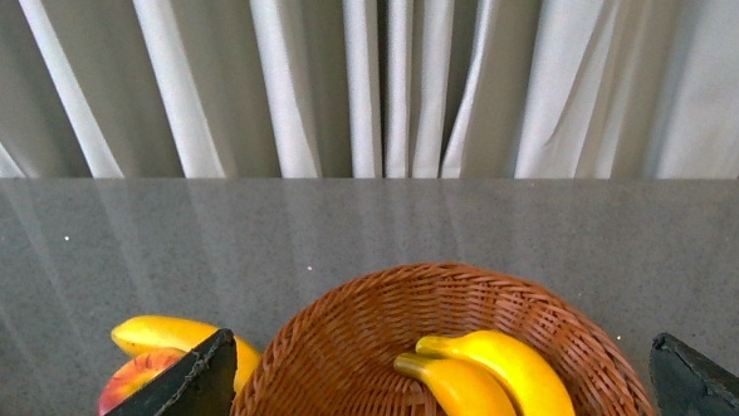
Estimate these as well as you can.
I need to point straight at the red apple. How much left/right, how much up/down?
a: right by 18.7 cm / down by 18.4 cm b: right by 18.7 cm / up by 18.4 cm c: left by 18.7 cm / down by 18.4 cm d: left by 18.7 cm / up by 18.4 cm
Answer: c: left by 18.7 cm / down by 18.4 cm
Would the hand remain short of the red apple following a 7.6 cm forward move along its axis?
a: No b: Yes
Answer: b: Yes
